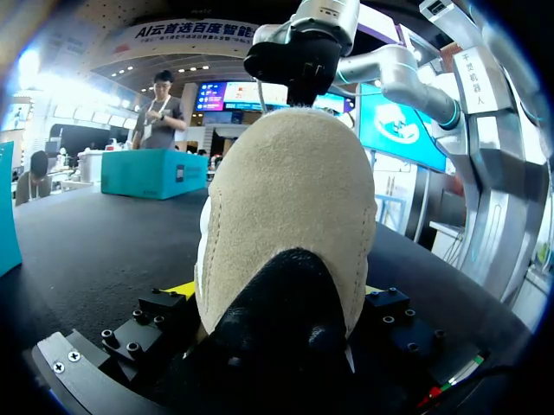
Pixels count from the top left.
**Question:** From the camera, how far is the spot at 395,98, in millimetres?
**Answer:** about 352 mm

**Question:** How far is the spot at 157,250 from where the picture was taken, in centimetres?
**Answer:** about 19 cm

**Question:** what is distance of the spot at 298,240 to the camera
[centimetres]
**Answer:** about 6 cm

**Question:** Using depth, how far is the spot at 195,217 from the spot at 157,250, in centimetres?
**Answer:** about 16 cm

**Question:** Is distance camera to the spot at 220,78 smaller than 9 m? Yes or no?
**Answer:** yes

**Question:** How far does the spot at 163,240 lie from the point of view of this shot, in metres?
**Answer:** about 0.21 m

